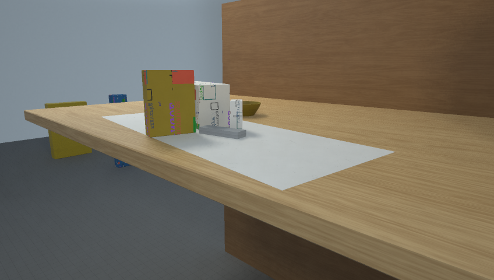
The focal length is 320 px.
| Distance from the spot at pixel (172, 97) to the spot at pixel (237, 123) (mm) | 132 mm |
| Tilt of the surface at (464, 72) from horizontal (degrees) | 90 deg |
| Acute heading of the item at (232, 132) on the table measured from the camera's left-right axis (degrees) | 33 deg |
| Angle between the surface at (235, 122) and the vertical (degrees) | 0 deg |
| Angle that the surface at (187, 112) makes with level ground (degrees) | 90 deg |
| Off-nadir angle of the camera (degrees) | 77 deg |
